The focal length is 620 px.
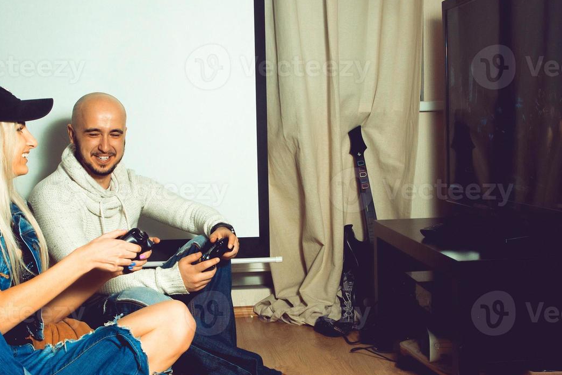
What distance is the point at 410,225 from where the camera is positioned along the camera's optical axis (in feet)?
7.64

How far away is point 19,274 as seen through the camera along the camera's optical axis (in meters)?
1.54

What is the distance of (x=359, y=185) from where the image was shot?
2877 millimetres

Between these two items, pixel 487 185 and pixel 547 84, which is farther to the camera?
pixel 487 185

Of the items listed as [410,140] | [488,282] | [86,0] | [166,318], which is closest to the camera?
[166,318]

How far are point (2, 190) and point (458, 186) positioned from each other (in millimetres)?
1616

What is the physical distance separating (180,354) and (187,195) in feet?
3.47

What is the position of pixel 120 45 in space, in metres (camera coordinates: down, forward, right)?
(-0.57, 2.48, -0.65)

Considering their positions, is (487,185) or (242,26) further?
(242,26)

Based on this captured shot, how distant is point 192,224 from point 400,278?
83cm

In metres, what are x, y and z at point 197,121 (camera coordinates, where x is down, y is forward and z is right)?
(-0.27, 2.57, -0.35)

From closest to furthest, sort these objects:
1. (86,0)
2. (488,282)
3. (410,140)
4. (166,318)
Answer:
1. (166,318)
2. (488,282)
3. (86,0)
4. (410,140)

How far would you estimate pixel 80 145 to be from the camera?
212cm

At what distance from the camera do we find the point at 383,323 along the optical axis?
8.04 ft

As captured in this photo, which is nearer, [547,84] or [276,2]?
[547,84]

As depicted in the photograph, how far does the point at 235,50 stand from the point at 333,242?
98 cm

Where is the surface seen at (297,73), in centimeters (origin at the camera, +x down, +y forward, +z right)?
(-50, 278, 7)

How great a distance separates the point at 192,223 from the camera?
2.27m

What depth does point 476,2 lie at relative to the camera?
86.2 inches

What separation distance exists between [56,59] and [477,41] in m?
1.59

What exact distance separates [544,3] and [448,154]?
0.77 meters

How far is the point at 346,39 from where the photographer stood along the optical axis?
9.38 feet

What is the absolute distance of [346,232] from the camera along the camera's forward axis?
286cm
